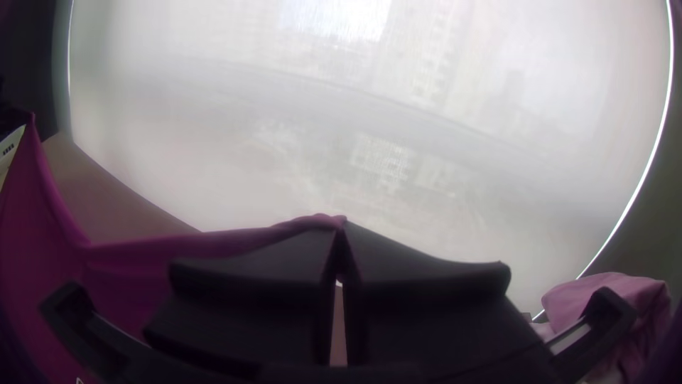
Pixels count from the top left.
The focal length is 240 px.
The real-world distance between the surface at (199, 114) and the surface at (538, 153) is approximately 60.4 centimetres.
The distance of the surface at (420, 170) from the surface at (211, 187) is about 36.6 centimetres.
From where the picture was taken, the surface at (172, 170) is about 42.1 centimetres away.
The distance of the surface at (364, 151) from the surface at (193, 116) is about 32.5 centimetres.
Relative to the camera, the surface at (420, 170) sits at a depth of 36.4 centimetres.
